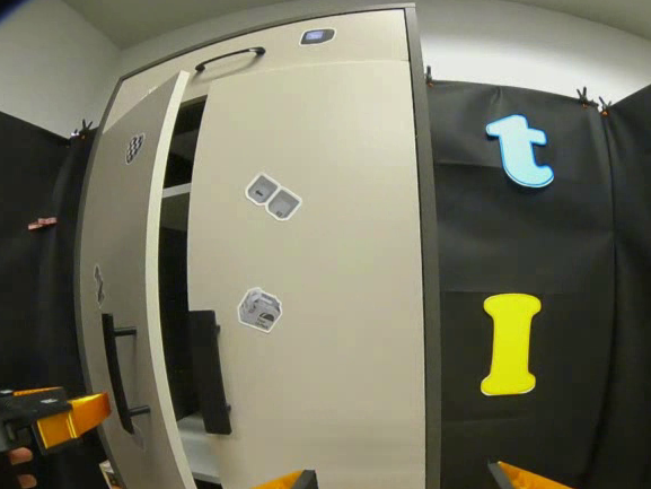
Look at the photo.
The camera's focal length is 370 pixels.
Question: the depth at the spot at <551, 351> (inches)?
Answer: 33 inches

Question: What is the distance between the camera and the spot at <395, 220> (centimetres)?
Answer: 36 centimetres

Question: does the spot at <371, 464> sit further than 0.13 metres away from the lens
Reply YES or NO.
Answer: YES

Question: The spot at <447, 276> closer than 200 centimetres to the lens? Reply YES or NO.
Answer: YES

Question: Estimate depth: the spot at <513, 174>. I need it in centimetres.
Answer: 95 centimetres

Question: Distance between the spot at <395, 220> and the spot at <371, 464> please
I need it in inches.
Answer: 12 inches

